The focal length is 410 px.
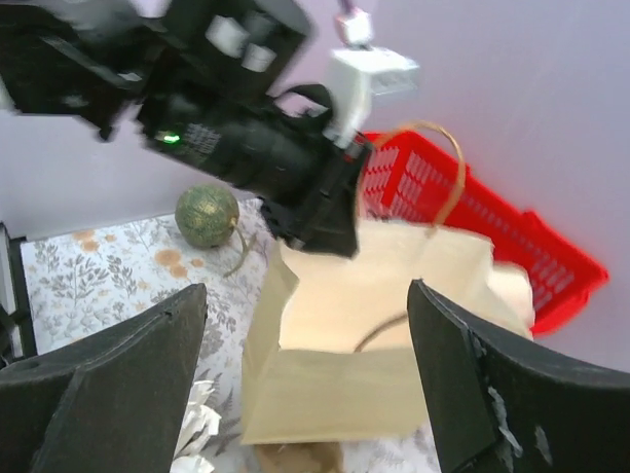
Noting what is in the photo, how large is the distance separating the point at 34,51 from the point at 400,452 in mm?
611

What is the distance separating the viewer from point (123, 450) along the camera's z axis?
84 millimetres

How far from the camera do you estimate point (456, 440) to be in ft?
0.33

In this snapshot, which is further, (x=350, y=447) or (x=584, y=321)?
(x=584, y=321)

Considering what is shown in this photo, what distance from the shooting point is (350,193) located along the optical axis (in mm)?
310

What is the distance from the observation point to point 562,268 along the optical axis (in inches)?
25.22

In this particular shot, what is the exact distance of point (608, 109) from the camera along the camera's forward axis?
558 mm

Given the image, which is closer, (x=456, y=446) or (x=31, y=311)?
(x=456, y=446)

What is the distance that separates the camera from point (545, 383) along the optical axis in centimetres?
6.4

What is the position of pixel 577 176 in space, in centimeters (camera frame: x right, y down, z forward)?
(39.7, -9.1, 61.0)

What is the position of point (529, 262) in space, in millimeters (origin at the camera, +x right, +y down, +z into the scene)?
(363, 44, 681)

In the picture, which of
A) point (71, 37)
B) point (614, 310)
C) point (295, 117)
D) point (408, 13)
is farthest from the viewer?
point (408, 13)

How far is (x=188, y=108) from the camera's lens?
0.748ft

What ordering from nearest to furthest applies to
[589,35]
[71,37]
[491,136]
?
[71,37] < [589,35] < [491,136]

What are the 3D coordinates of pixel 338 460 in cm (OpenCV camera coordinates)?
(3.1, 28.9, 51.6)

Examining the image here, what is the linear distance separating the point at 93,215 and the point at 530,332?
0.79 metres

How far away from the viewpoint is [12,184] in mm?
688

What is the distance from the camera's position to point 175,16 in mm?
203

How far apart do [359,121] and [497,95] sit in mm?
523

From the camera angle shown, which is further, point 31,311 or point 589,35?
point 31,311

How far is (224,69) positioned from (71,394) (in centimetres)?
18.3

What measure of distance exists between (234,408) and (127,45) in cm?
49.7

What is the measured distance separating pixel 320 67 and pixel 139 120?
697 millimetres
